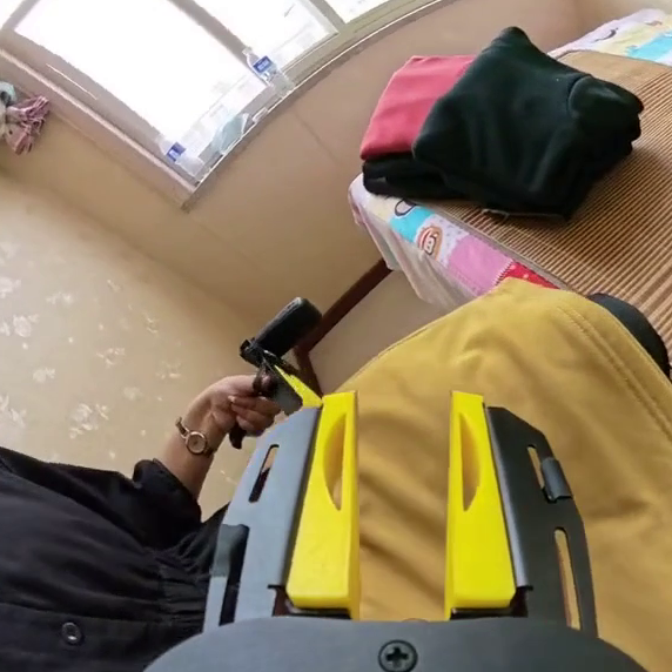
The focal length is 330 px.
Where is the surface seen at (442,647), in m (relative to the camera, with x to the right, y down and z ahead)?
(0.015, 0.047, 0.034)

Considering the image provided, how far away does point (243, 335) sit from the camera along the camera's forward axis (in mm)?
1354

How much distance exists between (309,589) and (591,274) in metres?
0.43

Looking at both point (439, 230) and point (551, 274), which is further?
point (439, 230)

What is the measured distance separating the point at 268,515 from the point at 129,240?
138.9 centimetres

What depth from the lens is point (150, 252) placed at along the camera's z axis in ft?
3.93

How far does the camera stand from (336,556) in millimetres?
59

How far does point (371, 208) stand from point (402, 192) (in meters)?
0.12

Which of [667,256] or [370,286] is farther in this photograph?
[370,286]

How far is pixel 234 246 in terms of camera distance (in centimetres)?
130.5

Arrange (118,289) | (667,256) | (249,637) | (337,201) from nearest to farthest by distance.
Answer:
(249,637) → (667,256) → (118,289) → (337,201)

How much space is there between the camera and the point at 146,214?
3.657 ft

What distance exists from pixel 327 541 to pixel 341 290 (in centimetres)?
153.3

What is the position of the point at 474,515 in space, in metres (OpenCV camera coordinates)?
(0.031, 0.040, 0.063)

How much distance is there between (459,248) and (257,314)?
115.3 centimetres

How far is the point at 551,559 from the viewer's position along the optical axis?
0.158 ft

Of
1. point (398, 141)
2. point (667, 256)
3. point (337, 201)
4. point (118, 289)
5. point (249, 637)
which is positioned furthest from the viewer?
point (337, 201)

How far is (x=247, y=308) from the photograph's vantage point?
58.00 inches

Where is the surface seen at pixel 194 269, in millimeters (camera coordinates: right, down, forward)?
(-574, -280, 1301)

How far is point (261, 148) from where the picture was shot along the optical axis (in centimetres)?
112.4

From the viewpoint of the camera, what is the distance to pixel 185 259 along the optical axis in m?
1.26

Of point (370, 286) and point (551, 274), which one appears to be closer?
point (551, 274)

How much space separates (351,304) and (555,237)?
126.8cm
